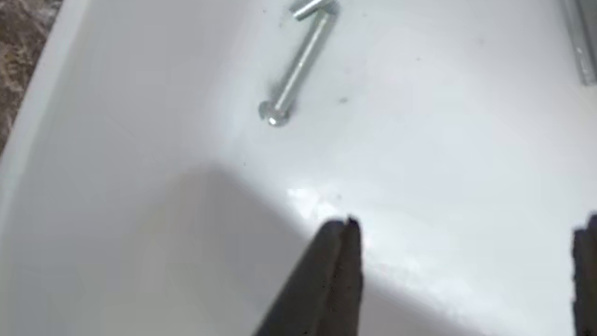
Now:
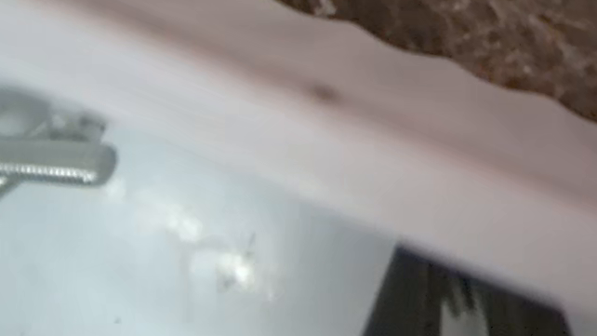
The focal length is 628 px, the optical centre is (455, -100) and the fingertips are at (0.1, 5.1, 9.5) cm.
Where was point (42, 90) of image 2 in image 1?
out of view
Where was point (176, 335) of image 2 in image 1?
[453, 67]
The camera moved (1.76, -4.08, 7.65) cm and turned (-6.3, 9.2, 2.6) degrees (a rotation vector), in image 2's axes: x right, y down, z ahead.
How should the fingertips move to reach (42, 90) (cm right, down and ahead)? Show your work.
Match in image 1: out of view, so can't triangulate
Depth ~ 9.8 cm
Right of the camera ~ -6.5 cm
Down from the camera ~ 2.8 cm
Offset = (right, down, depth) - fingertips = (-6.5, 2.8, 9.8) - (0.1, 5.1, 9.5) = (-6.6, -2.3, 0.3) cm
If I closed now, would that point be between the fingertips? no
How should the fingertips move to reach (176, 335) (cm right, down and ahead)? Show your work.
Match in image 1: (453, 67)
Lens distortion: small
Corrected for the turn = (453, 67) rotated by (6.3, -9.2, -2.6) degrees = (358, -1)
Disparity in y = -1 - 335 = -336 px
Pixels from centre = -1 - (-100) = 99 px
Depth = (focal length * move down - pixels from centre * move ahead) / disparity = (628 * (-4.08) - 99 * 7.65) / (-336) = (-2562.24 - 757.35) / (-336) = -3319.59 / (-336) = 9.9 cm
Right of the camera ~ -4.4 cm
Down from the camera ~ 6.4 cm
Offset = (right, down, depth) - fingertips = (-4.4, 6.4, 9.9) - (0.1, 5.1, 9.5) = (-4.5, 1.3, 0.4) cm
If I closed now, would that point be between the fingertips? maybe
